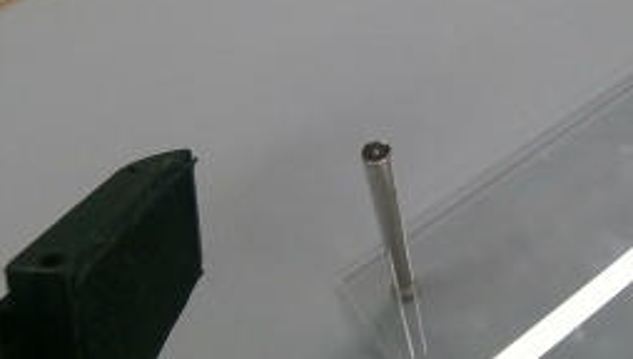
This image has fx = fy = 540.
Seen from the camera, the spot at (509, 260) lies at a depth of 6.3 inches.
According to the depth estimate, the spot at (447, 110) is 7.8 inches from the camera.
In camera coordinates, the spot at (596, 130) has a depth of 7.1 inches.
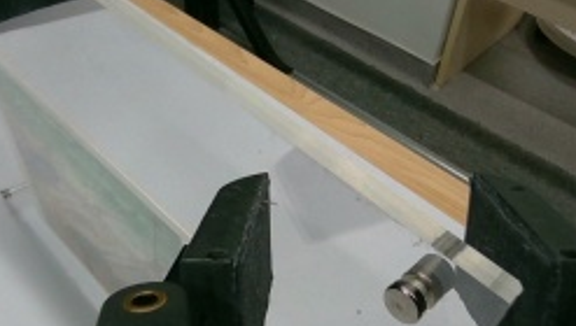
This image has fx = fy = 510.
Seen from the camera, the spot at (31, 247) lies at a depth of 14.2 inches.
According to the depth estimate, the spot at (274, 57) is 61.1 inches from the camera.
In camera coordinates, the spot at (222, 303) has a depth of 2.9 inches.
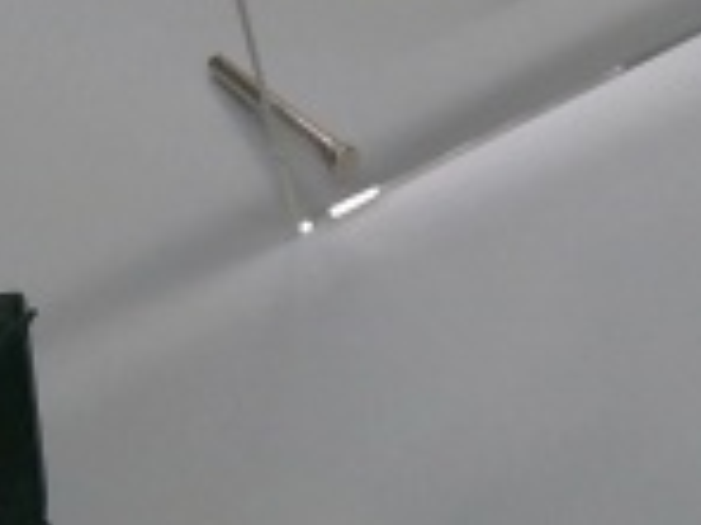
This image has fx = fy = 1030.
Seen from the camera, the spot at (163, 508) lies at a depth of 7.8 inches.
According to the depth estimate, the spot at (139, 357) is 8.8 inches from the camera.
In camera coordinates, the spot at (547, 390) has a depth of 8.3 inches.
